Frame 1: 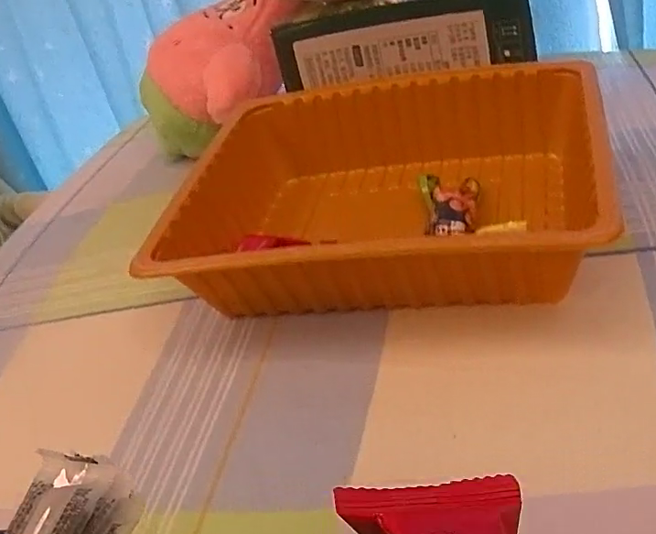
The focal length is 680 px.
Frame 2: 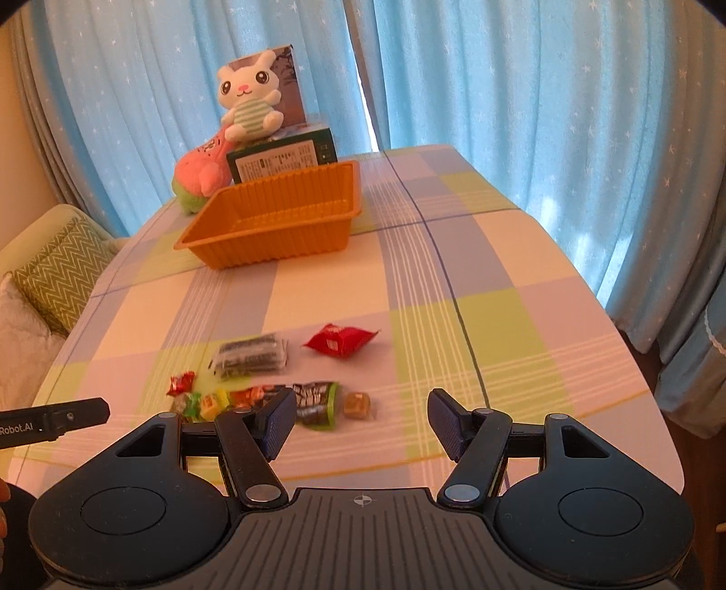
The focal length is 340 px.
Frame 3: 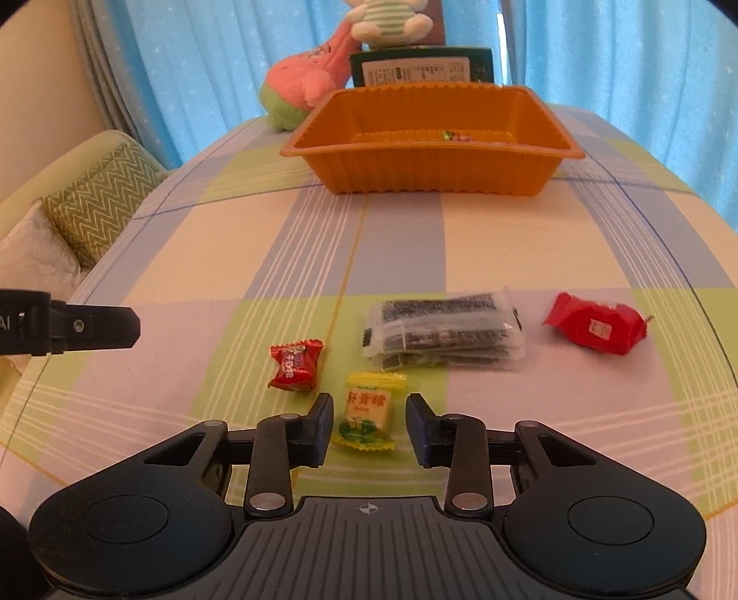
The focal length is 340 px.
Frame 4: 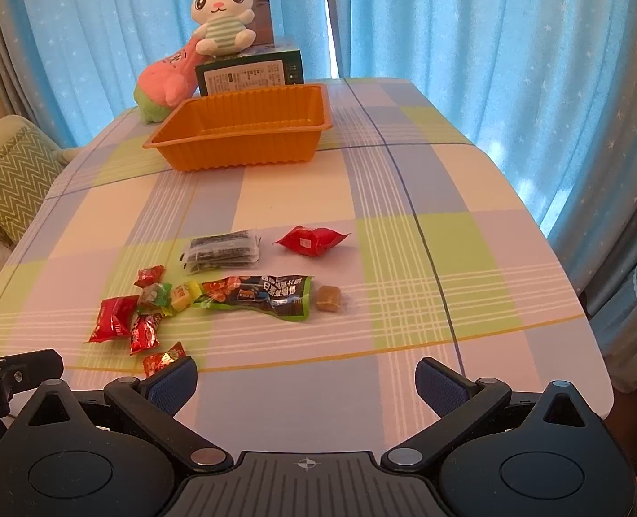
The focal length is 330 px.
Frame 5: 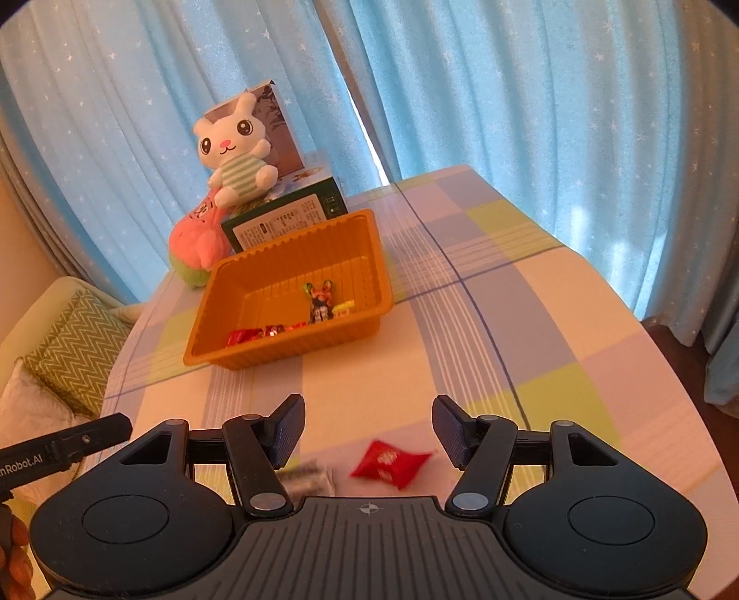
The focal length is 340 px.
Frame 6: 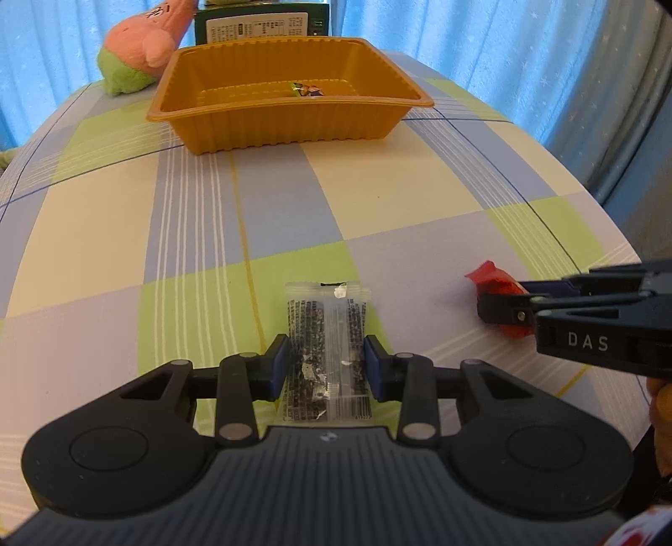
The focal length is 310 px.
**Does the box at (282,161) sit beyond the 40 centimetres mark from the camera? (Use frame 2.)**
Yep.

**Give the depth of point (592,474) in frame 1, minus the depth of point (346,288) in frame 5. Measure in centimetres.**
-22 centimetres.

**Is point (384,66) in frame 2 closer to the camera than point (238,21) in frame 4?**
Nope.

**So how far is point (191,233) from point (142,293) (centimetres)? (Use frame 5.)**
92 centimetres.

